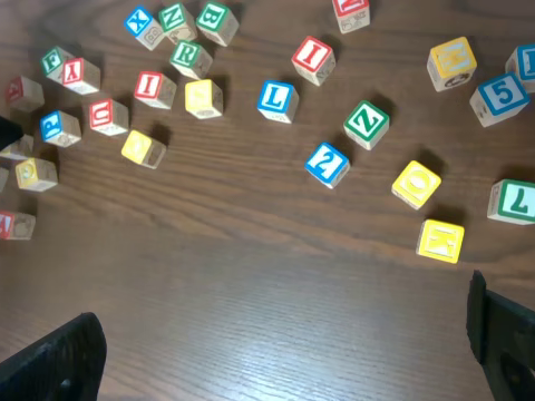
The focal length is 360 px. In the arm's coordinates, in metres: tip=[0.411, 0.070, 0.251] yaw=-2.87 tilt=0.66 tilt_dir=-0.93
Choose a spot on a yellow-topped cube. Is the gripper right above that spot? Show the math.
Yellow-topped cube: at (451, 65)
Spot straight below the gripper: (349, 282)
Offset right in the image ≈ 0.095 m
Offset up in the image ≈ 0.186 m
Image right, in the arm's axes = (cos(yaw), sin(yaw)) = (cos(-2.87), sin(-2.87)) = (-0.963, -0.268)
Image up, in the arm's axes = (-sin(yaw), cos(yaw)) = (0.268, -0.963)
Move = offset right × image right + offset up × image up = 0.095 × (-0.963, -0.268) + 0.186 × (0.268, -0.963) = (-0.042, -0.205) m
New position = tip + move = (0.411, 0.070) + (-0.042, -0.205) = (0.369, -0.135) m
Length of the move = √((-0.042)² + (-0.205)²) = 0.209 m
Lined up (within 0.02 m)? 0.209 ≥ 0.02, so no
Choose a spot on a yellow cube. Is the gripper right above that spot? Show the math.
Yellow cube: at (441, 234)
Spot straight below the gripper: (349, 282)
Offset right in the image ≈ 0.079 m
Offset up in the image ≈ 0.041 m
Image right, in the arm's axes = (cos(yaw), sin(yaw)) = (cos(-2.87), sin(-2.87)) = (-0.963, -0.268)
Image up, in the arm's axes = (-sin(yaw), cos(yaw)) = (0.268, -0.963)
Move = offset right × image right + offset up × image up = 0.079 × (-0.963, -0.268) + 0.041 × (0.268, -0.963) = (-0.065, -0.061) m
New position = tip + move = (0.411, 0.070) + (-0.065, -0.061) = (0.346, 0.009) m
Length of the move = √((-0.065)² + (-0.061)²) = 0.089 m
Lined up (within 0.02 m)? 0.089 ≥ 0.02, so no
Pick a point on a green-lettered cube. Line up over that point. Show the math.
Green-lettered cube: at (516, 195)
Spot straight below the gripper: (349, 282)
Offset right in the image ≈ 0.135 m
Offset up in the image ≈ 0.071 m
Image right, in the arm's axes = (cos(yaw), sin(yaw)) = (cos(-2.87), sin(-2.87)) = (-0.963, -0.268)
Image up, in the arm's axes = (-sin(yaw), cos(yaw)) = (0.268, -0.963)
Move = offset right × image right + offset up × image up = 0.135 × (-0.963, -0.268) + 0.071 × (0.268, -0.963) = (-0.111, -0.105) m
New position = tip + move = (0.411, 0.070) + (-0.111, -0.105) = (0.300, -0.035) m
Length of the move = √((-0.111)² + (-0.105)²) = 0.153 m
Lined up already (within 0.02 m)? 0.153 ≥ 0.02, so no
